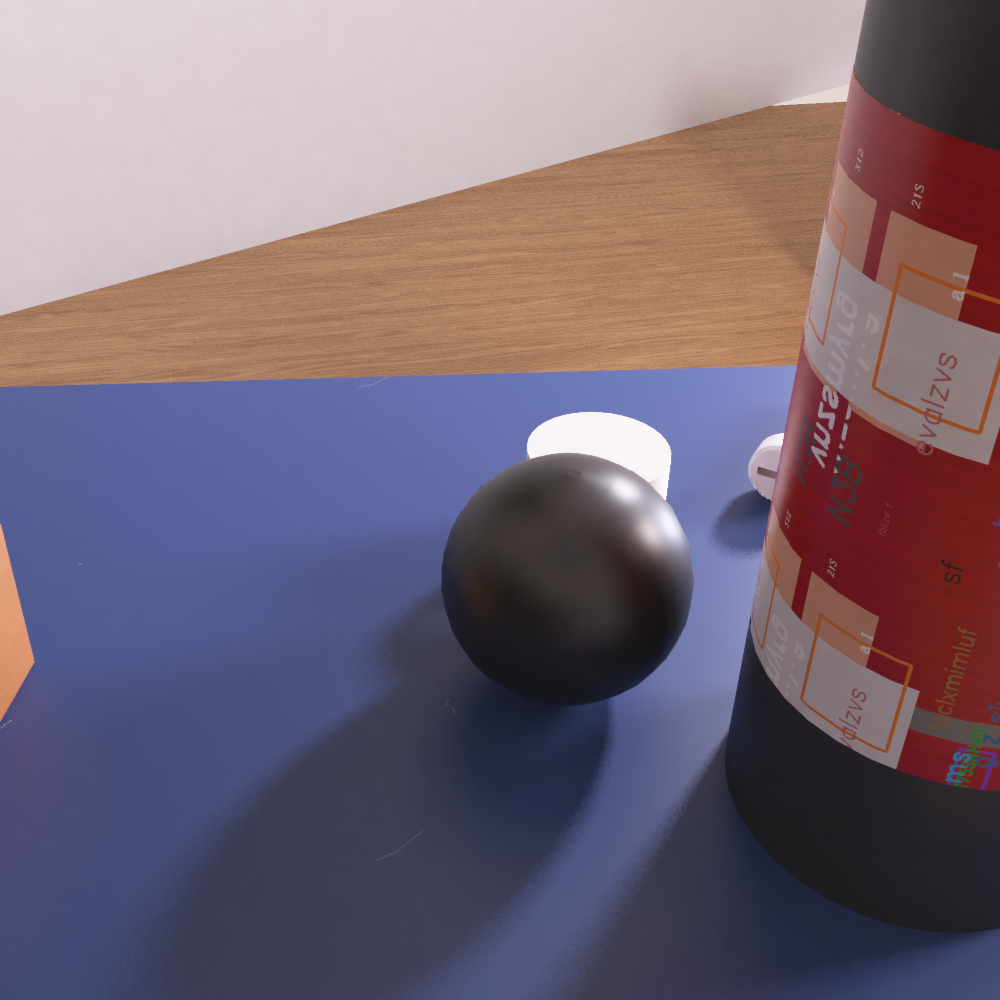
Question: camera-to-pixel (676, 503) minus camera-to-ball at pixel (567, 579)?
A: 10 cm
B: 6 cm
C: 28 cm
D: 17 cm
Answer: A

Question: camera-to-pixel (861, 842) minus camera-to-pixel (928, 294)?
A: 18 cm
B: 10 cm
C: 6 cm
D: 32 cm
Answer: C

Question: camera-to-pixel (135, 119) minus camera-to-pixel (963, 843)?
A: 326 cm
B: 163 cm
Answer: A

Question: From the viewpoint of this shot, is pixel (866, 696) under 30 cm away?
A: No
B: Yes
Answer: B

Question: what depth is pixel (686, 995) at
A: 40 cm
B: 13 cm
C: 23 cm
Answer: C

